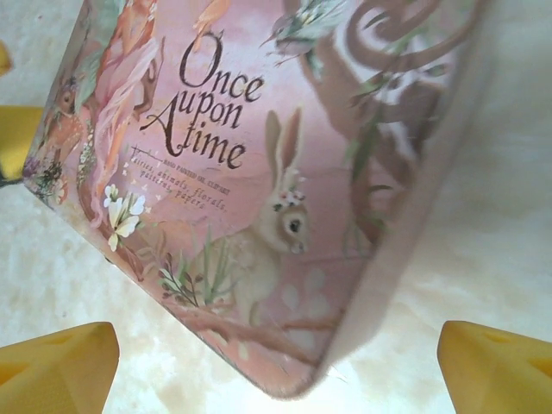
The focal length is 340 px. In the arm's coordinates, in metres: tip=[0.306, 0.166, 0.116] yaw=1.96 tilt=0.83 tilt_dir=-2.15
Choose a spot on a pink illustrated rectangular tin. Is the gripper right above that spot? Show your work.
Pink illustrated rectangular tin: pixel (236, 147)
Where the gripper would land: (312, 329)
Gap right in the image ≈ -0.032 m
Gap up in the image ≈ 0.069 m
Image right, in the arm's axes = (cos(yaw), sin(yaw)) = (cos(1.96), sin(1.96)) = (-0.379, 0.925)
Image up, in the arm's axes = (-sin(yaw), cos(yaw)) = (-0.925, -0.379)
Move = gap right * image right + gap up * image up = -0.032 * (-0.379, 0.925) + 0.069 * (-0.925, -0.379) = (-0.052, -0.056) m
New position = tip + move = (0.306, 0.166) + (-0.052, -0.056) = (0.254, 0.110) m
Length of the move = sqrt((-0.052)^2 + (-0.056)^2) = 0.076 m
Lined up (within 0.02 m)? 0.076 >= 0.02, so no
